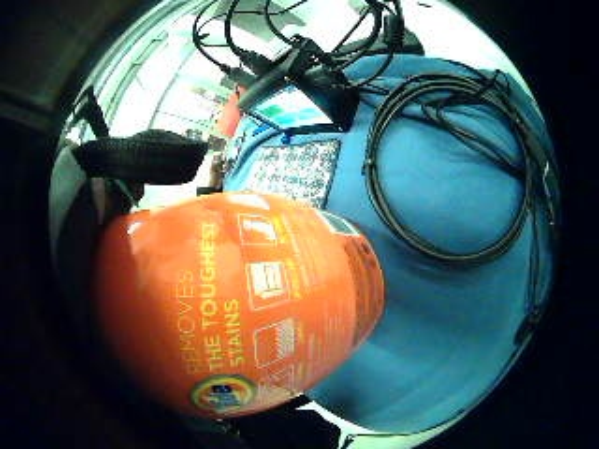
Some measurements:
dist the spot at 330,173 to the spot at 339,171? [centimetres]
Approximately 1.0 centimetres.
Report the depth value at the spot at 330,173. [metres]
Approximately 0.142 metres.
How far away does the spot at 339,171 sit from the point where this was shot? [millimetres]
Approximately 139 millimetres.
